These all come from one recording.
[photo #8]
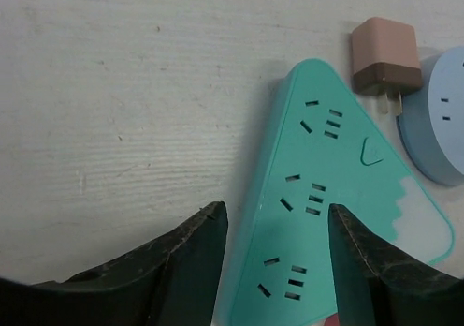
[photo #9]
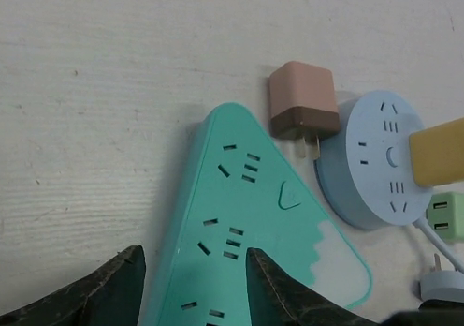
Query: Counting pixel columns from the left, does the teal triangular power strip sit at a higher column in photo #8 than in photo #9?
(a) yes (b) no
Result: a
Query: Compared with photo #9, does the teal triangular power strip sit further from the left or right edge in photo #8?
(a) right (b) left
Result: b
